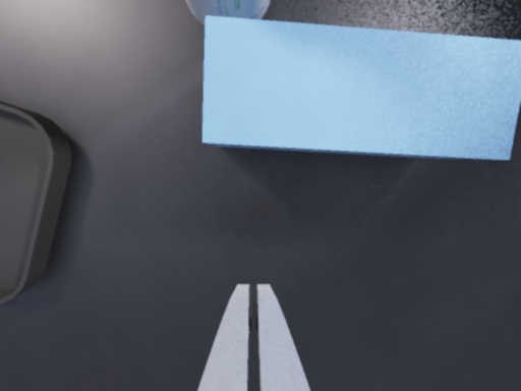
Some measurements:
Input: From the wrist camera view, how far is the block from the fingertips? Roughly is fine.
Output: 97 mm.
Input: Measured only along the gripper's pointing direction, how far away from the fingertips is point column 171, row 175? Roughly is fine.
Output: 110 mm.
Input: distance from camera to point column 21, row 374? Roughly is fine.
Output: 218 mm.
